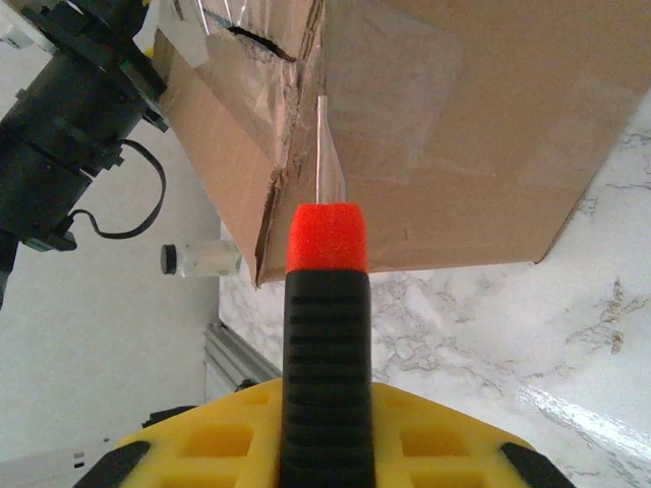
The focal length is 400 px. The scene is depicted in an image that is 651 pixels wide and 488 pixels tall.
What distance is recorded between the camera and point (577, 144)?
0.170 meters

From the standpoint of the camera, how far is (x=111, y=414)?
2.244ft

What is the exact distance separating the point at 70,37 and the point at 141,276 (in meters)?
0.527

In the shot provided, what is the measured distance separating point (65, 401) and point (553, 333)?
721mm

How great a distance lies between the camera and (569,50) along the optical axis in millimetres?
133

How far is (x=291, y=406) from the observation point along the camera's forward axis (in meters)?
0.063

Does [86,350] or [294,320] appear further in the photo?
[86,350]

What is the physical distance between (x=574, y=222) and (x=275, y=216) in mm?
166

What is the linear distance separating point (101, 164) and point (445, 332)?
252 millimetres

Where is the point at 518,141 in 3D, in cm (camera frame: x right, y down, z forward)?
(7.2, -3.9, 14.8)

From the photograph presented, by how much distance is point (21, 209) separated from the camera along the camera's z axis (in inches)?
9.13

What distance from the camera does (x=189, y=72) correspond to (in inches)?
7.56

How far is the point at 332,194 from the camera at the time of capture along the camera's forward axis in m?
0.082

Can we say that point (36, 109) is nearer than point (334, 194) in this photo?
No

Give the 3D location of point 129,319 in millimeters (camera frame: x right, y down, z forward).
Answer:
(-333, 123, 678)

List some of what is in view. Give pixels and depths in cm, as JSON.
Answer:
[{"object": "knife", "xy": [326, 325], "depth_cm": 6.5}]

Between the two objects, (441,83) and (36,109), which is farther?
(36,109)

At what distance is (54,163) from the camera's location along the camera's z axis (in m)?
0.233
